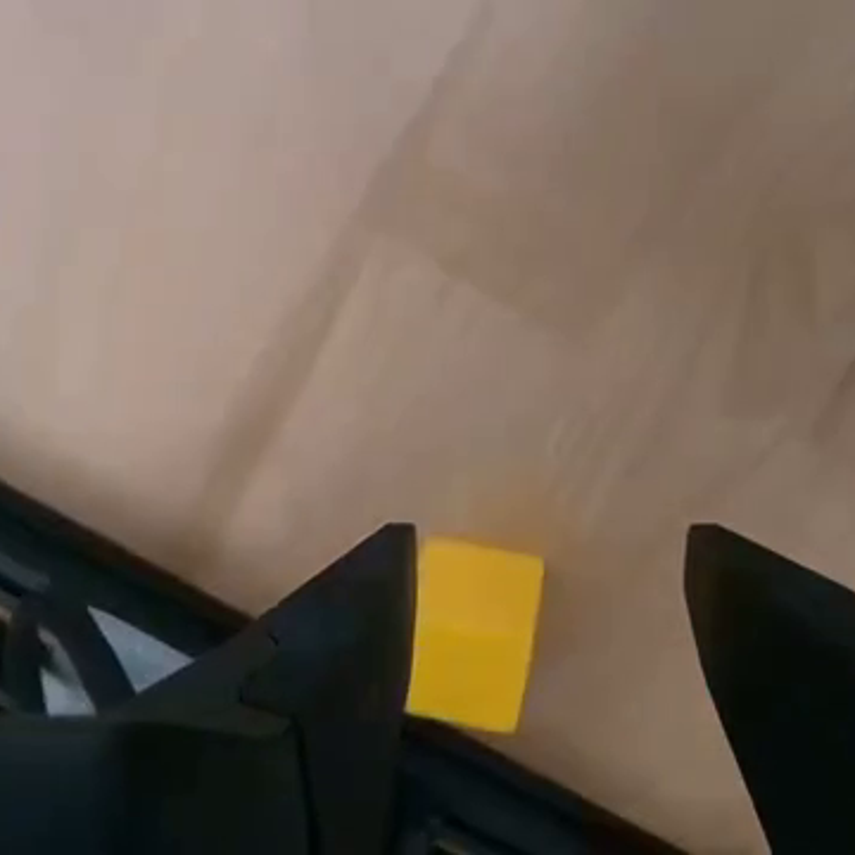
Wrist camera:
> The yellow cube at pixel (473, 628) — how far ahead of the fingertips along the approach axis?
0.046 m
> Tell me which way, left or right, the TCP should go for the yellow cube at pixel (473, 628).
left
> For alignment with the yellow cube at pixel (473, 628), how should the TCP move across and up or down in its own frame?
left: 0.010 m; down: 0.041 m
